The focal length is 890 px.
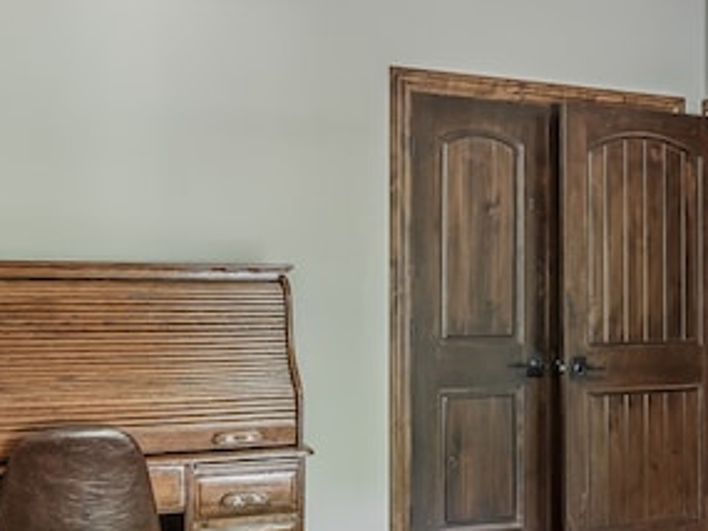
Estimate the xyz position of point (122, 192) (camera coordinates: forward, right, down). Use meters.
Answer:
(3.24, -0.80, -0.26)

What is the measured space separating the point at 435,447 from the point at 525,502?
49 centimetres

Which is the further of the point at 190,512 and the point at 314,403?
the point at 314,403

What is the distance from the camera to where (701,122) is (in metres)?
3.84

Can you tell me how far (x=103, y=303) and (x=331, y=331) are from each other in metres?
0.95

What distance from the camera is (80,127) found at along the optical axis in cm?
320

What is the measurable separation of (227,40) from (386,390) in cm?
146

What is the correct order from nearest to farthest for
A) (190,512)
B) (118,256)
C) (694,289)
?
(190,512), (118,256), (694,289)

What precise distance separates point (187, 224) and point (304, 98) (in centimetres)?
66

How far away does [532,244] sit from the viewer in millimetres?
3743

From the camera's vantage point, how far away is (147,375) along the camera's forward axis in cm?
275

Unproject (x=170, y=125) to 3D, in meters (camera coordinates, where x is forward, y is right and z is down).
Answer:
(3.29, -0.65, -0.51)

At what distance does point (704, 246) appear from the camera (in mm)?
3861

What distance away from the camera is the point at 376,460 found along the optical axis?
348 centimetres

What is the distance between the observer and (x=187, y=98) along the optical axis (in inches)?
130

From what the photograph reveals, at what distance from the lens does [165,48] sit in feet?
10.8

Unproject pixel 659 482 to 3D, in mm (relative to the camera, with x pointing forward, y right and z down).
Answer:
(3741, 1323, 940)

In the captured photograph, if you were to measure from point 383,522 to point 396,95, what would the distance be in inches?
66.1

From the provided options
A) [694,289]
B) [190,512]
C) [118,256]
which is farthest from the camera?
[694,289]

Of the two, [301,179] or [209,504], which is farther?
[301,179]

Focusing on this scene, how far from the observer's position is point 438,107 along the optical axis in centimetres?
363

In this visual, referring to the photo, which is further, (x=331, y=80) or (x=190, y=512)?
(x=331, y=80)

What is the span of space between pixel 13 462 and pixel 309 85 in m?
1.71
